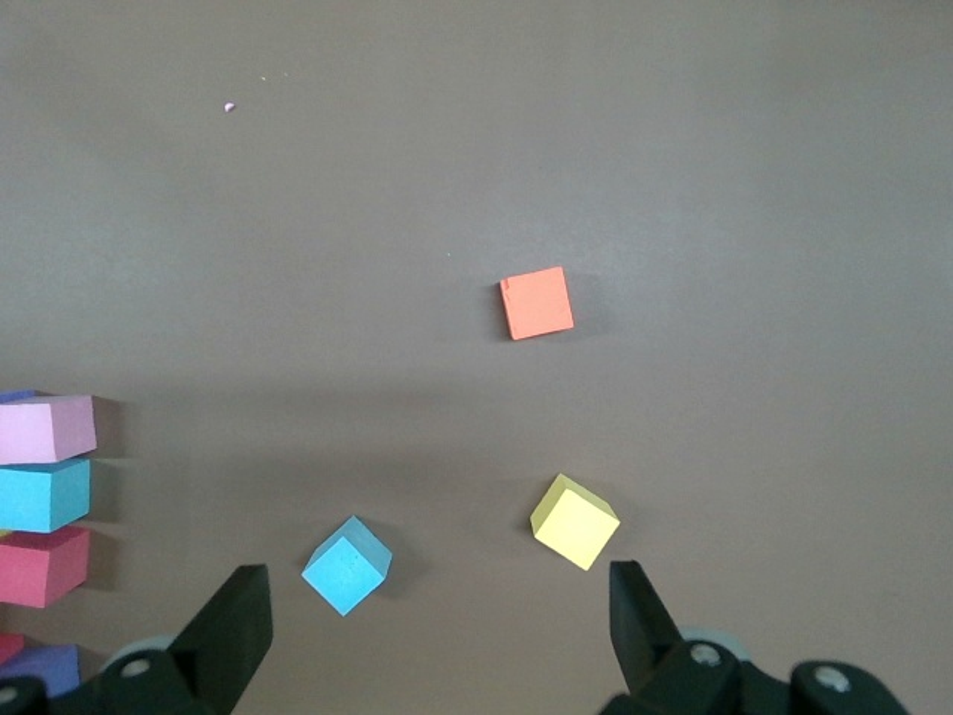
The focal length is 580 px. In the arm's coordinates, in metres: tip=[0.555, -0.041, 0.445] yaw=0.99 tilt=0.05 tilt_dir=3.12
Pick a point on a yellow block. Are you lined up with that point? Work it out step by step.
Yellow block: at (574, 522)
Where the gripper would land: (478, 385)
Offset right in the image ≈ 0.093 m
Offset up in the image ≈ -0.129 m
Image right, in the arm's axes = (cos(yaw), sin(yaw)) = (cos(0.99), sin(0.99)) = (0.549, 0.836)
Image up, in the arm's axes = (-sin(yaw), cos(yaw)) = (-0.836, 0.549)
Move = offset right * image right + offset up * image up = 0.093 * (0.549, 0.836) + (-0.129) * (-0.836, 0.549) = (0.159, 0.007) m
Goal = tip + move = (0.555, -0.041) + (0.159, 0.007) = (0.714, -0.034) m
Distance to move = sqrt(0.159^2 + 0.007^2) = 0.159 m
Lined up (within 0.02 m)? 0.159 >= 0.02, so no
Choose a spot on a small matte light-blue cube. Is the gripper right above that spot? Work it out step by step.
Small matte light-blue cube: at (349, 565)
Where the gripper would land: (478, 385)
Offset right in the image ≈ -0.129 m
Offset up in the image ≈ -0.170 m
Image right, in the arm's axes = (cos(yaw), sin(yaw)) = (cos(0.99), sin(0.99)) = (0.549, 0.836)
Image up, in the arm's axes = (-sin(yaw), cos(yaw)) = (-0.836, 0.549)
Move = offset right * image right + offset up * image up = -0.129 * (0.549, 0.836) + (-0.170) * (-0.836, 0.549) = (0.071, -0.201) m
Goal = tip + move = (0.555, -0.041) + (0.071, -0.201) = (0.626, -0.242) m
Distance to move = sqrt(0.071^2 + (-0.201)^2) = 0.213 m
Lined up (within 0.02 m)? 0.213 >= 0.02, so no
